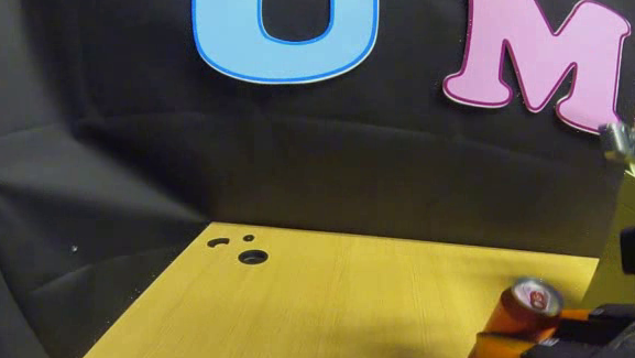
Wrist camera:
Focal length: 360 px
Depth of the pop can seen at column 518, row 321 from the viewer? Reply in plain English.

Looks like 23.1 cm.

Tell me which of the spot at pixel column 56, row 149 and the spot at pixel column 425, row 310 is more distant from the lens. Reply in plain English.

the spot at pixel column 56, row 149

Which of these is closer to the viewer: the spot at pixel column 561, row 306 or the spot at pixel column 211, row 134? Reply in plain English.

Pretty sure it's the spot at pixel column 561, row 306.

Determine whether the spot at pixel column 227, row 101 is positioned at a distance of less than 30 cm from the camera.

No

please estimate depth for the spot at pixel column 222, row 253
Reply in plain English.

I'd say 61.2 cm.

